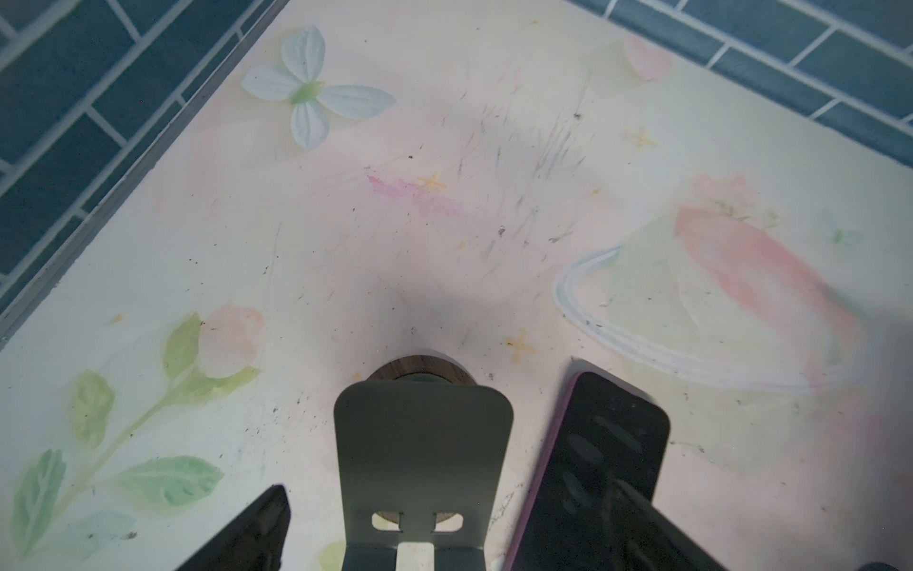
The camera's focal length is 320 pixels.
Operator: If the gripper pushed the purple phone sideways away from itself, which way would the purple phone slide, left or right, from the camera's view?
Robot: right
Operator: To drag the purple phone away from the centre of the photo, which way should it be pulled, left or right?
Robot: right
